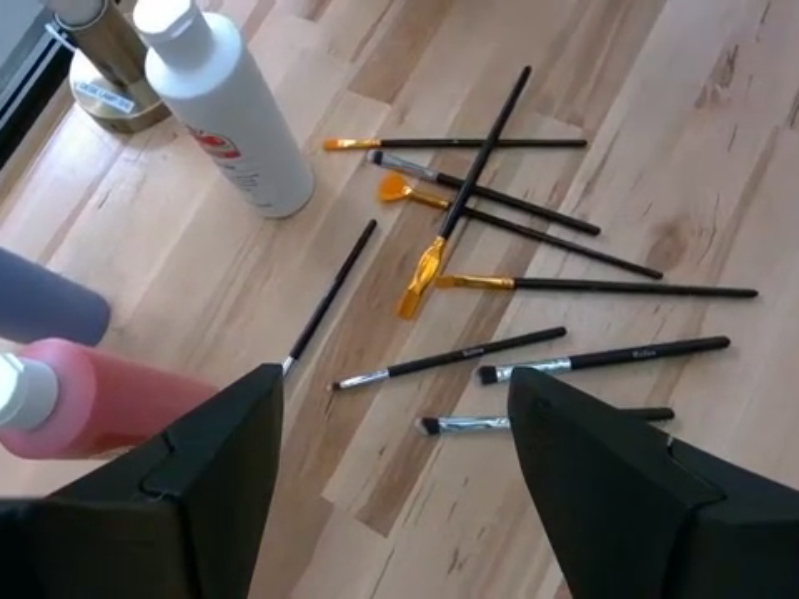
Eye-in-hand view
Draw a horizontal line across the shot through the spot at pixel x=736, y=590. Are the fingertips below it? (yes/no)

No.

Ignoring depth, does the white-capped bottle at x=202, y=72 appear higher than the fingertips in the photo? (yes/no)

Yes.

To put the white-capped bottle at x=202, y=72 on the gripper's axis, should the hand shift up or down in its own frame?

Up.

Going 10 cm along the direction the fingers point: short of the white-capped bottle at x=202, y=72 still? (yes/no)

Yes.

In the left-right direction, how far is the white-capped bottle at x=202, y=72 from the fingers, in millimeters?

Left by 76 mm.

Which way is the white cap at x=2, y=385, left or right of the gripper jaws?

Left.

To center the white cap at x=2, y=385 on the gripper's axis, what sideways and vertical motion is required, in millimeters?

Left by 131 mm, down by 36 mm.

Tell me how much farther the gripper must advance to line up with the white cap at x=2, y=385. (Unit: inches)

2.8 in.

